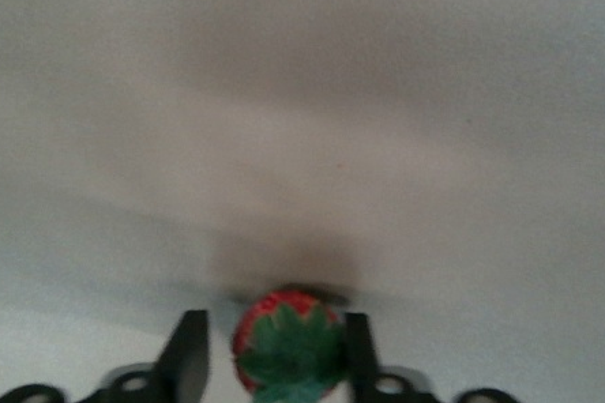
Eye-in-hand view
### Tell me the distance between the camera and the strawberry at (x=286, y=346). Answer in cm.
13.5 cm.

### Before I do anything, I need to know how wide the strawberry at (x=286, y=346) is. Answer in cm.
3.1 cm.

